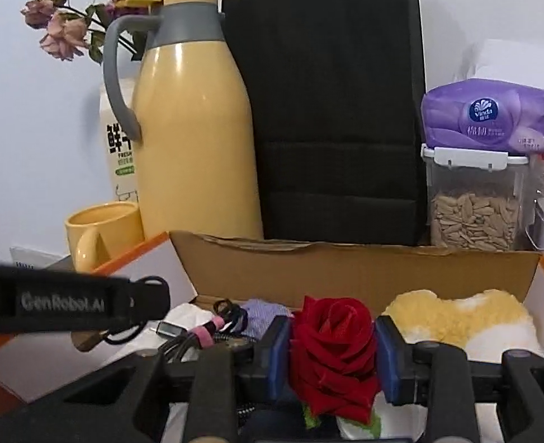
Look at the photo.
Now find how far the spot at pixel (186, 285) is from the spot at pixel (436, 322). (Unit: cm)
Roughly 23.6 cm in a straight line.
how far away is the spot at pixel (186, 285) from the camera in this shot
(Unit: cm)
The spot at pixel (186, 285) sits about 38.4 cm away.
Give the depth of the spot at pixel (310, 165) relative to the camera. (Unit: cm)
It's about 49.6 cm away.
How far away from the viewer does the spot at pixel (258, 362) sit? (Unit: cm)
Roughly 9.8 cm from the viewpoint.
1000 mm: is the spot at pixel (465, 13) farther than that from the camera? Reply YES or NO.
NO.
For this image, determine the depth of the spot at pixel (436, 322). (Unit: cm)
23.1 cm.
